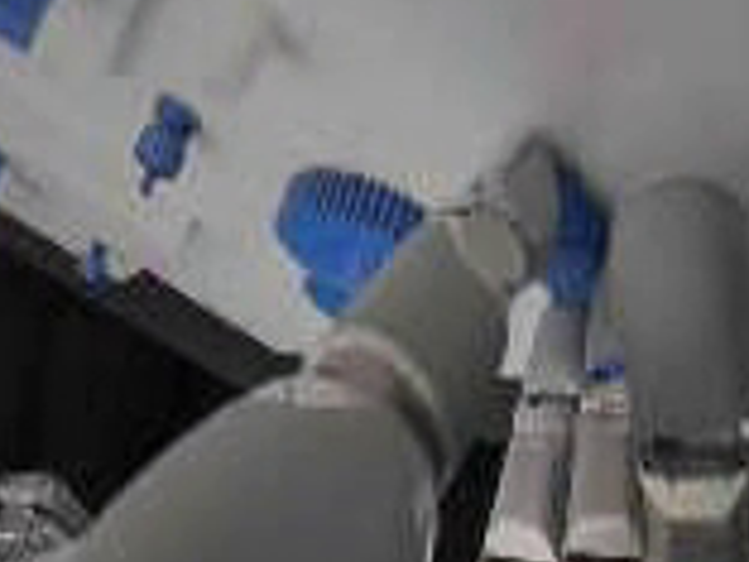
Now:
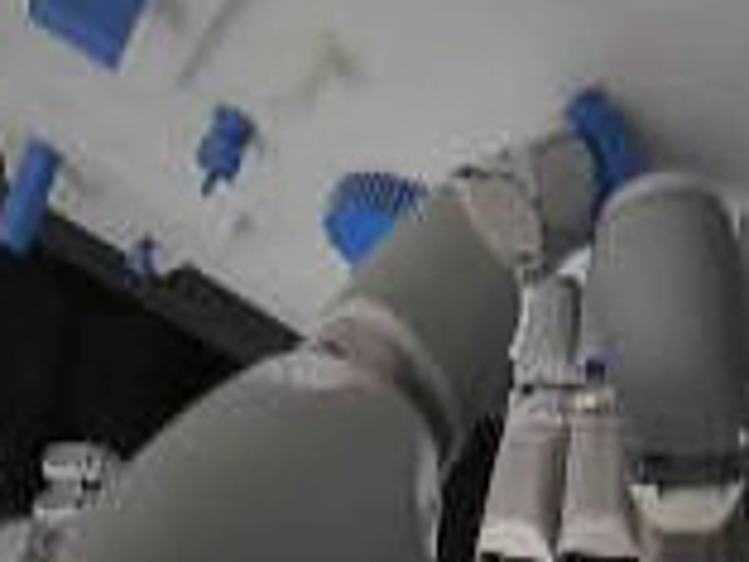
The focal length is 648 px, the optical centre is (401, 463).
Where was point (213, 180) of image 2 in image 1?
[154, 177]
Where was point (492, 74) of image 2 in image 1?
[451, 48]
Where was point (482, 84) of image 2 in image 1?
[440, 60]
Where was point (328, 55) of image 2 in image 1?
[268, 31]
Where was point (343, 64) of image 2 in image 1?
[285, 43]
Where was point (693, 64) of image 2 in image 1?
[688, 32]
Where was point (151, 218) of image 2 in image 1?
[100, 220]
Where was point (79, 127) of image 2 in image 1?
[18, 122]
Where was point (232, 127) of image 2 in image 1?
[173, 119]
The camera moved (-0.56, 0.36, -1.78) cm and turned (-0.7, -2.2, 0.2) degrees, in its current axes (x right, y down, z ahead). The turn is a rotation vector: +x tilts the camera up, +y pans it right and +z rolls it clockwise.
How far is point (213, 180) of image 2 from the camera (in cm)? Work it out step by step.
Same point in image 1: (154, 177)
Lens distortion: too large to triangulate
Depth by eye ≈ 17.7 cm
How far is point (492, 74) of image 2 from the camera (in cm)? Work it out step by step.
Same point in image 1: (451, 48)
Lens distortion: too large to triangulate
Depth by eye ≈ 11.8 cm
